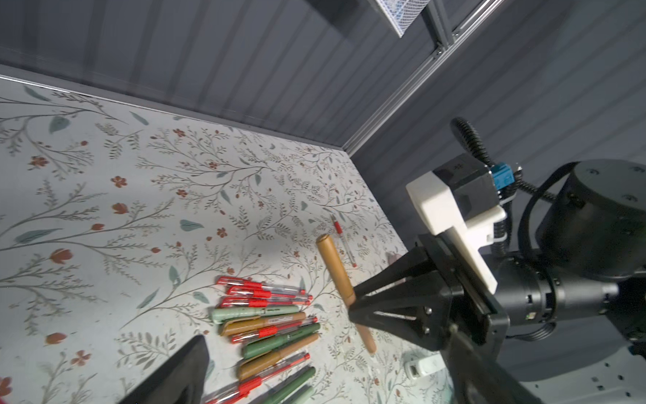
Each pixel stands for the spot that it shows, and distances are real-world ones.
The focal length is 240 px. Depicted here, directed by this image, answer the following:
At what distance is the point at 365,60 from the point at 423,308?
0.637m

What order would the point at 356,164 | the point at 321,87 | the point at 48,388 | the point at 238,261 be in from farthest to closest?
the point at 356,164, the point at 321,87, the point at 238,261, the point at 48,388

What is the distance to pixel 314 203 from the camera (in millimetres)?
598

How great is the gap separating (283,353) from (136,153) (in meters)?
0.340

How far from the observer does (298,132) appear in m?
0.772

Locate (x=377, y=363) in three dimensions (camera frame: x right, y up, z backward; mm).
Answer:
(100, -279, -444)

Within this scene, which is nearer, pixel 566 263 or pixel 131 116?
pixel 566 263

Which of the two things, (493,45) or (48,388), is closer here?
(48,388)

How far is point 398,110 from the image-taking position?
87.5cm

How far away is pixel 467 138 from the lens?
0.188m

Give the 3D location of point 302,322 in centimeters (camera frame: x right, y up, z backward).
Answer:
(-3.2, -17.8, -38.2)

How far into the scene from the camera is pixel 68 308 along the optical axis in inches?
8.98

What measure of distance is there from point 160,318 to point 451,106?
87.3 centimetres

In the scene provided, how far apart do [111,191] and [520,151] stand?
0.899 metres

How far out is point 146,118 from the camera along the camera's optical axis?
40.7cm

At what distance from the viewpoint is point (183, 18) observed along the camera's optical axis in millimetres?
387

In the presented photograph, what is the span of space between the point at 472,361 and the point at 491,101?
0.837m

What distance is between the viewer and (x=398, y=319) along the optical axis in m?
0.208

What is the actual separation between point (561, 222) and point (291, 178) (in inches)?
19.30

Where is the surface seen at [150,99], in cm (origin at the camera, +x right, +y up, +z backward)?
(-32.2, 17.8, -46.2)

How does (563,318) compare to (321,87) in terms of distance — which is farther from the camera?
(321,87)

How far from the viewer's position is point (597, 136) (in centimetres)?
58.4

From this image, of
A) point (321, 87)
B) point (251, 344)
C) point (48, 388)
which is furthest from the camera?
point (321, 87)
